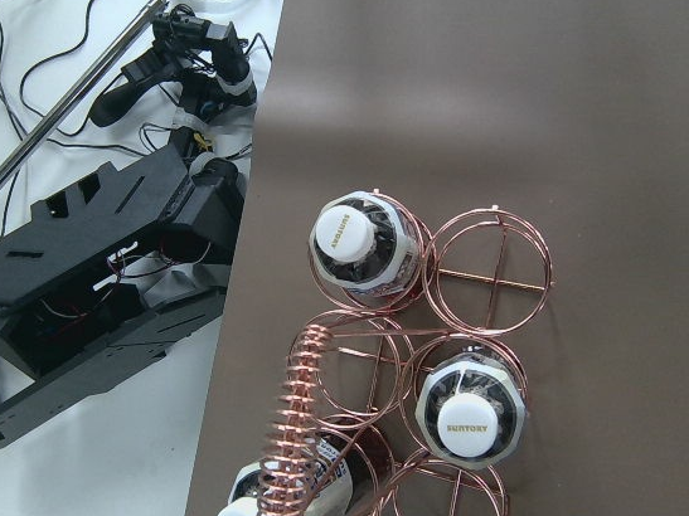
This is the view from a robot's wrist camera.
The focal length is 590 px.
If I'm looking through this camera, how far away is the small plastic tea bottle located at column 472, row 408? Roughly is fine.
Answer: About 302 millimetres.
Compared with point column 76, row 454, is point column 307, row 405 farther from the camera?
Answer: Nope.
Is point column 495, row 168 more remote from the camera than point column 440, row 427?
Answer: Yep.
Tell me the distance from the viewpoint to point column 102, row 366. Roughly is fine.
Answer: About 613 millimetres.
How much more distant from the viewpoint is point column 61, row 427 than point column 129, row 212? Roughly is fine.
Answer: About 177 millimetres.
